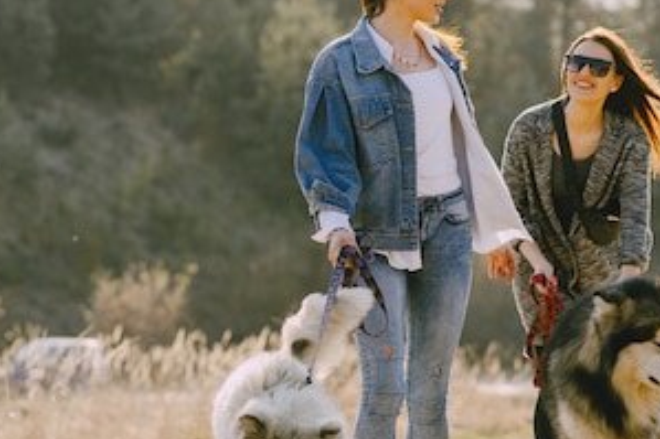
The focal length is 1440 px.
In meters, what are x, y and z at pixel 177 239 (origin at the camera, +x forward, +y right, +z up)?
(31.69, -3.37, -0.44)

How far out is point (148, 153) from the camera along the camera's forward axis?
1328 inches

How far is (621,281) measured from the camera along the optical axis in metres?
6.09

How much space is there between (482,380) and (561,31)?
65.7 ft

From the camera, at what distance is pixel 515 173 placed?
22.1 ft

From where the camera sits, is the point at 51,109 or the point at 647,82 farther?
the point at 51,109

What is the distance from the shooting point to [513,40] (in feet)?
123

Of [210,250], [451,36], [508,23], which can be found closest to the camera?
[451,36]

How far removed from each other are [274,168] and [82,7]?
6.66 meters

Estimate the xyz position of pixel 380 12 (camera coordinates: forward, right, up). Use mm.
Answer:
(5937, 208, 854)

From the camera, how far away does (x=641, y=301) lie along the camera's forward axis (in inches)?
237

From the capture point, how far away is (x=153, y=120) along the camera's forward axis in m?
35.4

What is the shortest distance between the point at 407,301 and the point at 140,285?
720 inches

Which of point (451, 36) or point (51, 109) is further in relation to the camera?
point (51, 109)

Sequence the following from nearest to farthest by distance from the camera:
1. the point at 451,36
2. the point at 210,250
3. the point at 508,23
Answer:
the point at 451,36, the point at 210,250, the point at 508,23

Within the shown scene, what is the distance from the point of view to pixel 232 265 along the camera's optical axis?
31.0 meters

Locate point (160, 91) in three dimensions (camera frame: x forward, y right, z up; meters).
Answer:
(36.07, -4.28, 3.22)

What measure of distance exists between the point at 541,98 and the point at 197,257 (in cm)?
1004

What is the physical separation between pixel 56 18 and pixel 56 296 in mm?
9133

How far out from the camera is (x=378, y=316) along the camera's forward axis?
5.67 m

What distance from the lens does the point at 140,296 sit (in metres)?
22.9

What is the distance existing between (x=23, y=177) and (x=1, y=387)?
20.6m

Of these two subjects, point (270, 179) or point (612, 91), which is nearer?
point (612, 91)
